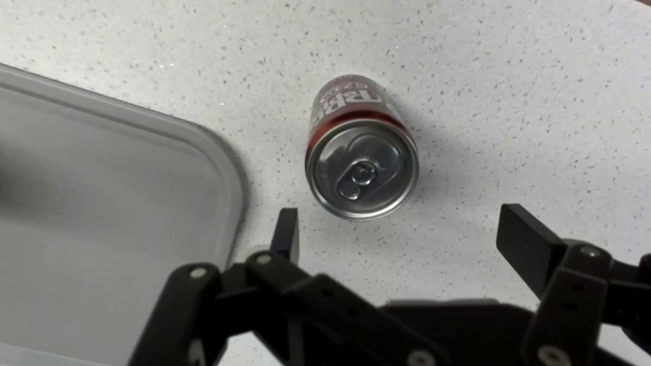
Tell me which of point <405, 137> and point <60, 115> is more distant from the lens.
Point <60, 115>
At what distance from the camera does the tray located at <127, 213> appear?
30.3cm
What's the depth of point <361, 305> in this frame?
8.5cm
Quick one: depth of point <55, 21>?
24.3cm
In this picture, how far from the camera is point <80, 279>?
33.1cm
